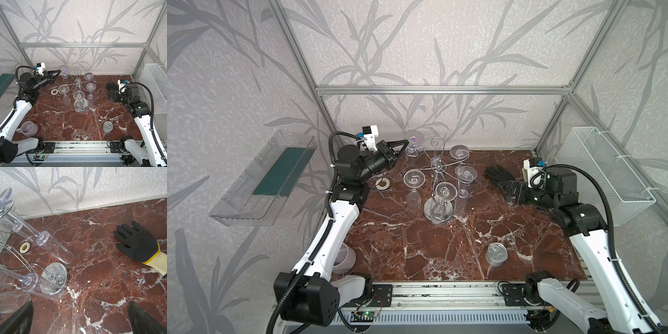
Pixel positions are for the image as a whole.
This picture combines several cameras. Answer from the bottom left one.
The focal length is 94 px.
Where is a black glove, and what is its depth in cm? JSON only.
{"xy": [137, 243], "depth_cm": 35.1}
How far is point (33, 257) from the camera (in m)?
0.56
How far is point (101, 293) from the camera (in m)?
0.36
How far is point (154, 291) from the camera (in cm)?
30.5
